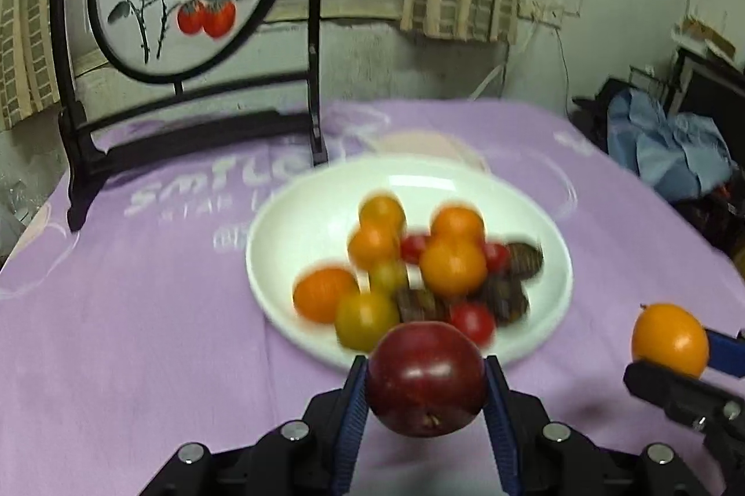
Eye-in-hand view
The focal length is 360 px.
- Counting the dark red fruit @ (426, 378) and the orange fruit @ (669, 339), how many lie further right in the image than the orange fruit @ (669, 339): one or none?
A. none
B. one
- A.
- Starting at the orange fruit @ (669, 339) and applying the offset to the dark red fruit @ (426, 378) twice, on which side of the dark red fruit @ (426, 378) do you land, left or right?
A. right
B. left
- B.
